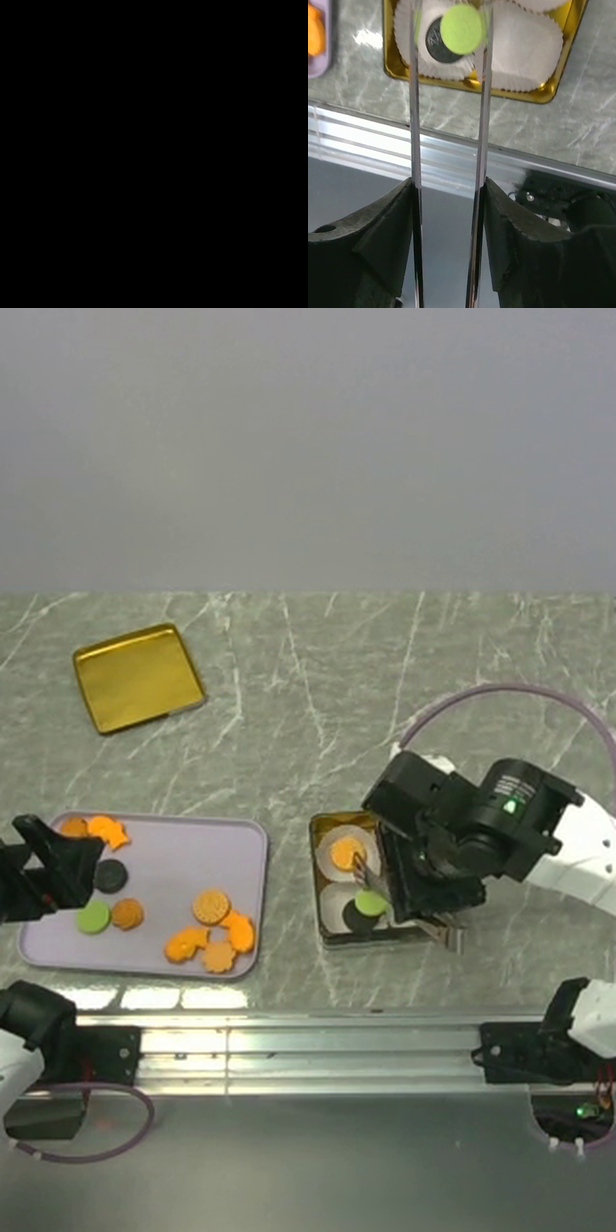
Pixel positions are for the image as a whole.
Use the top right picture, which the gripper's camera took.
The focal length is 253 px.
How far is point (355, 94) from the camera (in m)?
0.326
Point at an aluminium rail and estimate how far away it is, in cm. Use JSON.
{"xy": [344, 128], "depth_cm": 35.5}
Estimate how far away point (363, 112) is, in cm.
33.8
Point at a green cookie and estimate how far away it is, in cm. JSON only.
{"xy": [463, 29], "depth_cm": 23.8}
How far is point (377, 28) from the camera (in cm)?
27.9
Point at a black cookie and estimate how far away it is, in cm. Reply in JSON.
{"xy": [437, 48], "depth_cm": 26.5}
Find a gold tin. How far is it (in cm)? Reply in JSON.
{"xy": [530, 96], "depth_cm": 27.4}
